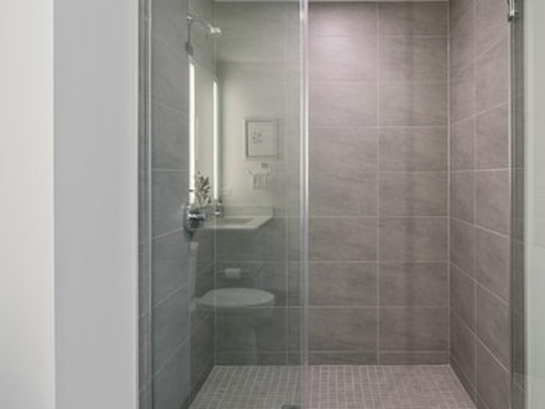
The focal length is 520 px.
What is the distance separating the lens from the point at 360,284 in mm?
3486

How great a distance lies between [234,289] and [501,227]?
1.25 meters

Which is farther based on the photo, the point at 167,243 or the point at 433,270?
the point at 433,270

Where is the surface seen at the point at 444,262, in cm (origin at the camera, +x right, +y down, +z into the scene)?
(117, 39, 341)

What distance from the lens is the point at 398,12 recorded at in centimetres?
339

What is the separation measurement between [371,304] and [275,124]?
183cm

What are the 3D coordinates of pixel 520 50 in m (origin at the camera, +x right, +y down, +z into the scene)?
(0.86, -0.54, 1.71)

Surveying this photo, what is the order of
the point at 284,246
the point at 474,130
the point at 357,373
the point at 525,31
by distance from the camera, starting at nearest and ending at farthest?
the point at 525,31 → the point at 284,246 → the point at 474,130 → the point at 357,373

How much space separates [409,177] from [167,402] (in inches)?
81.4

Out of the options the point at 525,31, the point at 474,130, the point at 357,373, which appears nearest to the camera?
the point at 525,31

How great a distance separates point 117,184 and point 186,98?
467mm

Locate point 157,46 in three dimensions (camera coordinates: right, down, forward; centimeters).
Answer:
(-47, -66, 217)

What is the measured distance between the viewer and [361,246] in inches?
137

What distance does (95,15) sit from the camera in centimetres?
176

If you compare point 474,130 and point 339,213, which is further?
point 339,213

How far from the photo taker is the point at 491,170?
245cm

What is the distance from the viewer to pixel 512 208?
1967mm

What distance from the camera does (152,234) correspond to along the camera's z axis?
87.2 inches

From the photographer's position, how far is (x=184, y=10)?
215 cm

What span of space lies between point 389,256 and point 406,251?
0.12 meters

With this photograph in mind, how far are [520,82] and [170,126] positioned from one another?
1369 mm

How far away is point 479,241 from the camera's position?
8.75 feet

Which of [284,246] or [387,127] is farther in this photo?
[387,127]
